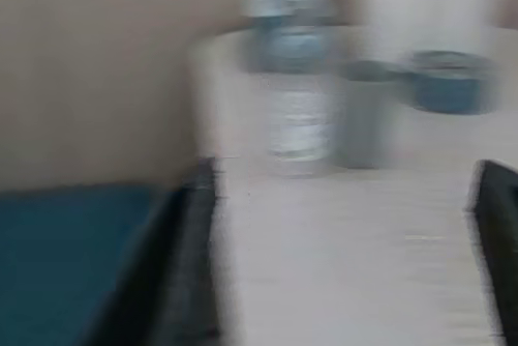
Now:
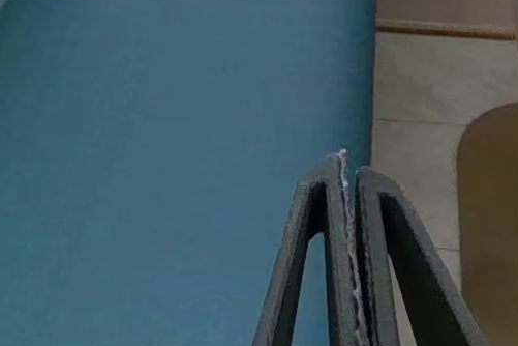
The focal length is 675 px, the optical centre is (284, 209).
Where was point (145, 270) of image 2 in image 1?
out of view
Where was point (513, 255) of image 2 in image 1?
out of view
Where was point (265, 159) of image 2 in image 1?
out of view
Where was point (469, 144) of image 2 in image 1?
out of view
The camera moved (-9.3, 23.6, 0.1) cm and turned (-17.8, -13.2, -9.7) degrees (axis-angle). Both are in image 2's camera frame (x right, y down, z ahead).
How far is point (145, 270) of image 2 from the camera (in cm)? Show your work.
Same point in image 1: out of view, so can't triangulate
Depth ≈ 65.8 cm
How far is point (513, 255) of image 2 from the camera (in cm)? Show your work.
Same point in image 1: out of view, so can't triangulate
Depth ≈ 116.8 cm
